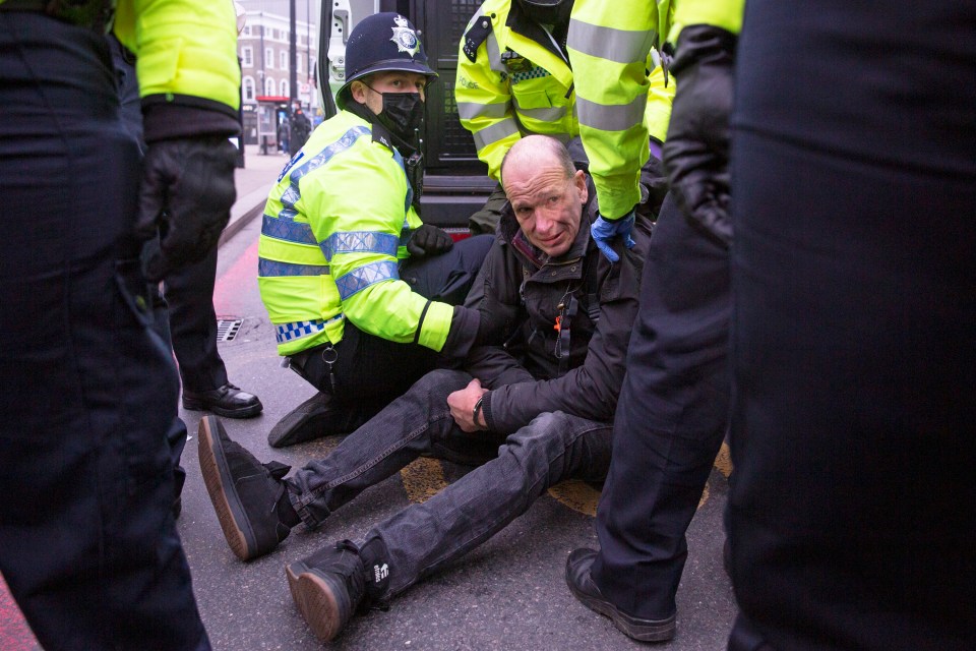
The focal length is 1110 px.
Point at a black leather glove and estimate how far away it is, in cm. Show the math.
Position in the image: (702, 128)
Edges: (702, 24), (708, 232)
Size in pixels = √((708 - 702)² + (232 - 24)²) = 208 px
Actual size ≈ 23.8 cm
Distance from the camera = focal length × actual size / size in pixels = 1110 × 23.8 / 208 = 127.0 cm
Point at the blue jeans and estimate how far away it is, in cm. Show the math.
Position in the image: (462, 498)
Edges: (294, 501), (608, 447)
Size in pixels = √((608 - 294)² + (501 - 447)²) = 319 px
Actual size ≈ 62.0 cm
Distance from the camera = focal length × actual size / size in pixels = 1110 × 62.0 / 319 = 215.7 cm
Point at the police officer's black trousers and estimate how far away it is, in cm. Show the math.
Position in the image: (665, 418)
Edges: (637, 616), (692, 226)
Size in pixels = √((692 - 637)² + (616 - 226)²) = 394 px
Actual size ≈ 64.9 cm
Distance from the camera = focal length × actual size / size in pixels = 1110 × 64.9 / 394 = 182.8 cm
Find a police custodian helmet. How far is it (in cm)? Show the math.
Position in the image: (382, 50)
Edges: (336, 94), (416, 35)
Size in pixels = √((416 - 336)² + (94 - 35)²) = 99 px
Actual size ≈ 23.5 cm
Distance from the camera = focal length × actual size / size in pixels = 1110 × 23.5 / 99 = 263.5 cm
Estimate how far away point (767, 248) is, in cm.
116.8
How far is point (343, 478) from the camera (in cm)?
222.4
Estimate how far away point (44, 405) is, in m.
1.409
